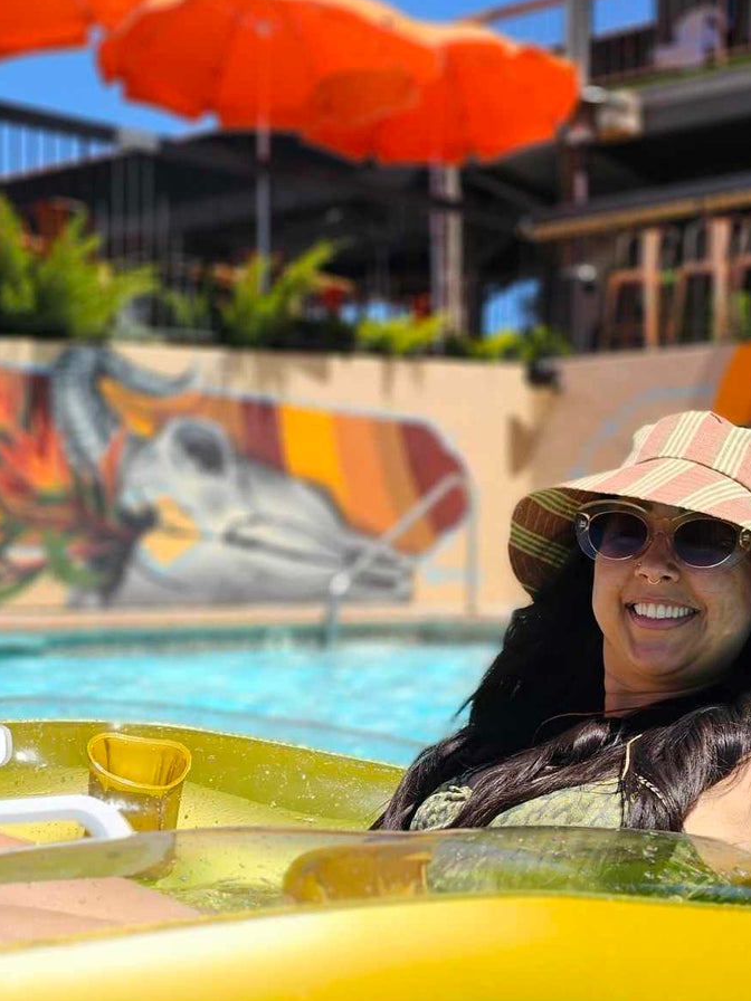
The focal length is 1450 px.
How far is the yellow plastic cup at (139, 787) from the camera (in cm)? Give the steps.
Opposite edges: (89, 767), (190, 767)
Real span ≈ 16.8 cm
Span in pixels = 190 - 89 = 101 px
Distance = focal length × real span / span in pixels = 1450 × 16.8 / 101 = 241.2 cm
